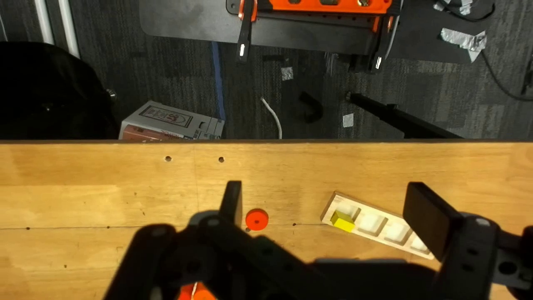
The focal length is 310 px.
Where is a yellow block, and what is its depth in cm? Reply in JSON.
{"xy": [341, 219], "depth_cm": 47.6}
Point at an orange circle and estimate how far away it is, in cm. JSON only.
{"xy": [256, 216], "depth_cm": 49.3}
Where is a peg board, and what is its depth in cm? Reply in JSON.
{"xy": [382, 226], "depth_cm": 50.7}
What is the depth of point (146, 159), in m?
0.464
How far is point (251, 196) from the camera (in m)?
0.490
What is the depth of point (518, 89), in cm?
139.6
